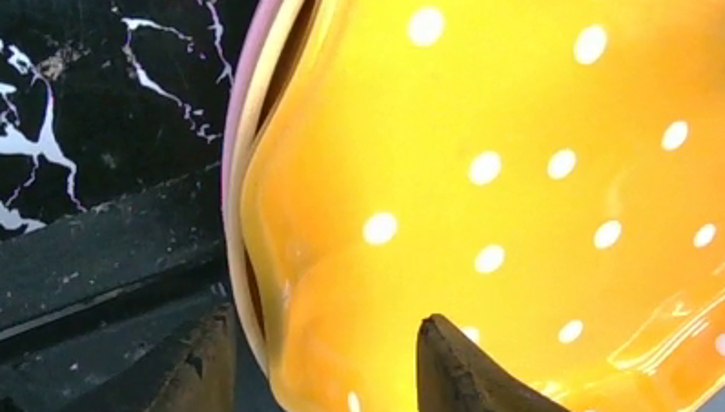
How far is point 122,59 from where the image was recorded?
0.172 meters

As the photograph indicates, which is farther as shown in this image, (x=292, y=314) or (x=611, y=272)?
(x=611, y=272)

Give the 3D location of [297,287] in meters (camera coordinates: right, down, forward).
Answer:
(-0.014, 0.017, 0.165)

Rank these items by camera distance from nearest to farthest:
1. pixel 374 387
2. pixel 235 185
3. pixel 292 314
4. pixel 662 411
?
pixel 235 185
pixel 292 314
pixel 374 387
pixel 662 411

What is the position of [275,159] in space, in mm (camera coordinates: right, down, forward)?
(-16, -8, 145)

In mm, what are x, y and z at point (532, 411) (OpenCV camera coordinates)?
(21, 25, 96)

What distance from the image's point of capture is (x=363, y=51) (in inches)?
5.91

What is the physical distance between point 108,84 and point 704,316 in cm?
18.3

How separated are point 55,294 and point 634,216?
15.2 centimetres

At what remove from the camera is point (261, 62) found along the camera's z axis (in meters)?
0.132

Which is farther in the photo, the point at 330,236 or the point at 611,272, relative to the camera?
the point at 611,272

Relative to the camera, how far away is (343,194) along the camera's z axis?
0.165 metres

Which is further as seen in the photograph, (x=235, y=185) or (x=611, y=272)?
(x=611, y=272)

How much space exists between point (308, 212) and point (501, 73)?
0.163ft

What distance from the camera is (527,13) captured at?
16.2cm

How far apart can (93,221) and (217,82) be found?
4.8cm

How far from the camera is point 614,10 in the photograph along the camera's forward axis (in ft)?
0.558

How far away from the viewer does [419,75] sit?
15.8 cm

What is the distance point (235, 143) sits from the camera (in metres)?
0.141

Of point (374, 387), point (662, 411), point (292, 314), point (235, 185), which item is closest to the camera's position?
point (235, 185)

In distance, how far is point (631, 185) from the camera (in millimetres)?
198

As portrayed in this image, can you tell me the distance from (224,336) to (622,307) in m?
0.133
